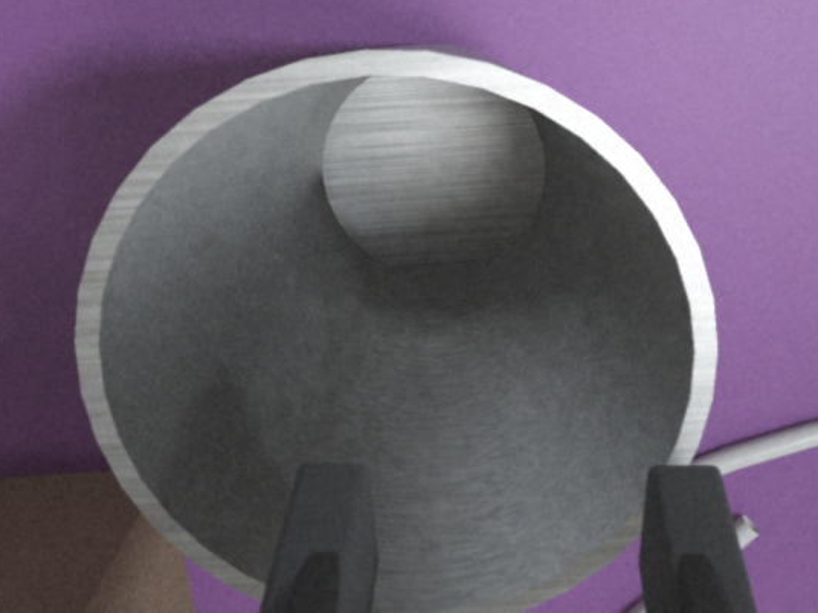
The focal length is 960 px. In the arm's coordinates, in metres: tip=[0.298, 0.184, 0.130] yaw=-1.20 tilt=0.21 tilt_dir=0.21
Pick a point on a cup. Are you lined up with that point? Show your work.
Cup: pixel (399, 325)
Where the gripper would land: (493, 236)
Gap right in the image ≈ -0.021 m
Gap up in the image ≈ -0.012 m
Image right, in the arm's axes = (cos(yaw), sin(yaw)) = (cos(-1.20), sin(-1.20)) = (0.362, -0.932)
Image up, in the arm's axes = (-sin(yaw), cos(yaw)) = (0.932, 0.362)
Move = gap right × image right + gap up × image up = -0.021 × (0.362, -0.932) + (-0.012) × (0.932, 0.362) = (-0.019, 0.015) m
Target = tip + move = (0.298, 0.184) + (-0.019, 0.015) = (0.279, 0.199) m
Distance to move = √((-0.019)² + 0.015²) = 0.024 m
Lined up (within 0.02 m)? 0.024 ≥ 0.02, so no
